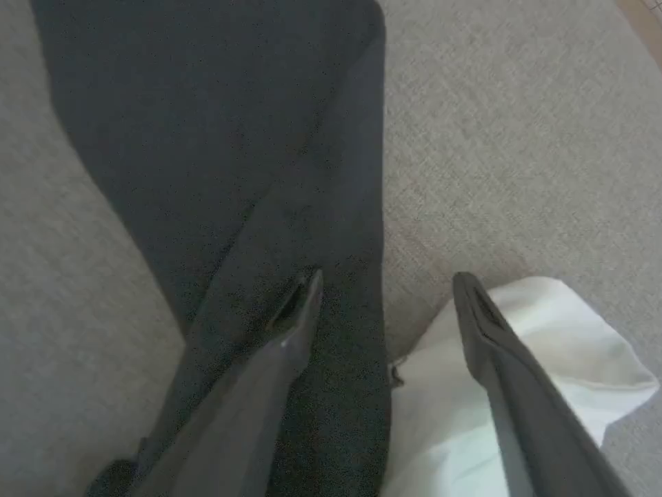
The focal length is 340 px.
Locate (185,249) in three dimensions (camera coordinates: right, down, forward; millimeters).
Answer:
(-39, 0, 97)

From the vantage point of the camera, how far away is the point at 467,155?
0.371ft

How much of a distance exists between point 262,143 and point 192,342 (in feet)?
0.191

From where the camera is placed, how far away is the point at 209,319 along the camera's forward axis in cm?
9.5

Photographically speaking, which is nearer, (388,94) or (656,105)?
(388,94)

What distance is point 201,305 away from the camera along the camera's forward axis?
0.317 feet

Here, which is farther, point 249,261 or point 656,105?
point 656,105

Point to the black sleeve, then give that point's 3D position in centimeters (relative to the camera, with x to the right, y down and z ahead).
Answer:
[208,137], at (-3.3, -3.0, 9.7)

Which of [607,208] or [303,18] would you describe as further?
[607,208]

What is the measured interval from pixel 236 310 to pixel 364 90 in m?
0.074

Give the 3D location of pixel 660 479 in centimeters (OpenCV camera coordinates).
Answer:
(15.0, 10.6, 13.1)

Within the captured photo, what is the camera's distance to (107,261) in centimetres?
9.7

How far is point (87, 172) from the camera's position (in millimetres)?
96

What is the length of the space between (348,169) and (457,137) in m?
0.043

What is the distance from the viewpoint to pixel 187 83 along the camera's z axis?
0.095m

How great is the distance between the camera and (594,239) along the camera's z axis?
0.122 metres

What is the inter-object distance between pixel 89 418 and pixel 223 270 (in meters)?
0.054

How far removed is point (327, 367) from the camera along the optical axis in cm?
9.9
